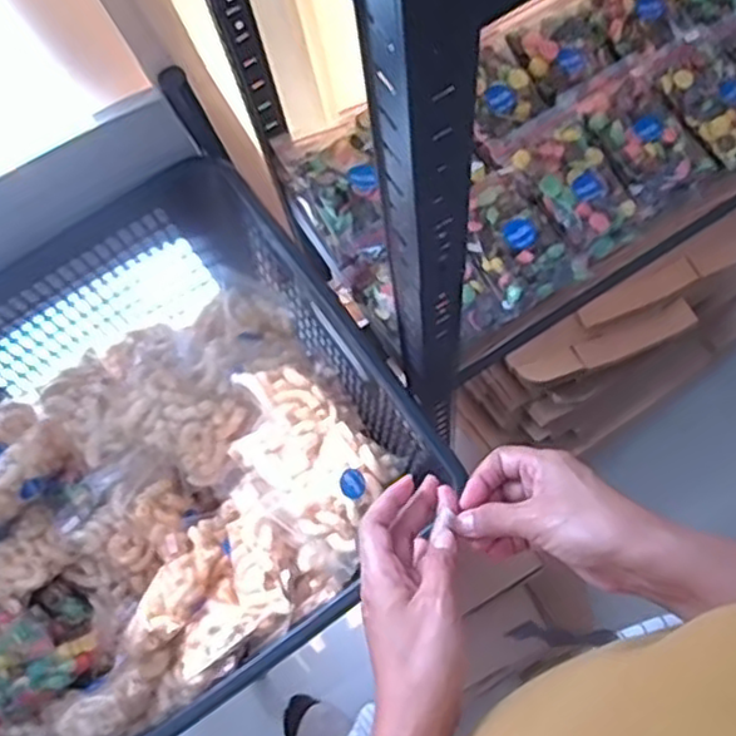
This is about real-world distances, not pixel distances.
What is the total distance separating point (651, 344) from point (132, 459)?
0.73 m

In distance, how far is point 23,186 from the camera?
0.74 metres

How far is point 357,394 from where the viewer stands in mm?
851

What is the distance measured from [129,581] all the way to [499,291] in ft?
1.57

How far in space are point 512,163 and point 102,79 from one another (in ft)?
1.17

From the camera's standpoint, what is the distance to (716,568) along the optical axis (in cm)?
40.9

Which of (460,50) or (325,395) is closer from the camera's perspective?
(460,50)

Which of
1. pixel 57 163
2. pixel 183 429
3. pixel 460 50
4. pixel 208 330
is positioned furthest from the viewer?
pixel 208 330

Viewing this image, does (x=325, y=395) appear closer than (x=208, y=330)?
Yes

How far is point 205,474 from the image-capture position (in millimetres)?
829

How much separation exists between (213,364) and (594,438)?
597 millimetres

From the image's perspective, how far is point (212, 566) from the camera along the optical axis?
0.81m

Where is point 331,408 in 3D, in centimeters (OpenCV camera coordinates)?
(-3.2, 4.1, 79.8)

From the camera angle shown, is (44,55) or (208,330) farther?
(208,330)

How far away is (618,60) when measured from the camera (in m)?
0.81

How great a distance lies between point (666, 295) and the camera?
115.8 centimetres

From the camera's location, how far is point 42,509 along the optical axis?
2.867ft

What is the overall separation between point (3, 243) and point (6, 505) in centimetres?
24.7

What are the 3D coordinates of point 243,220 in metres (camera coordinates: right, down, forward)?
(-0.115, -0.139, 0.816)

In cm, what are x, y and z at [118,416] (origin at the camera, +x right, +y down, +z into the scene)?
(-23.4, 5.0, 81.1)

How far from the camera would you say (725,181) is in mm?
778

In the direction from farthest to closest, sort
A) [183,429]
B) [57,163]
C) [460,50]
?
[183,429]
[57,163]
[460,50]

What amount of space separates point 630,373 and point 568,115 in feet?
1.63
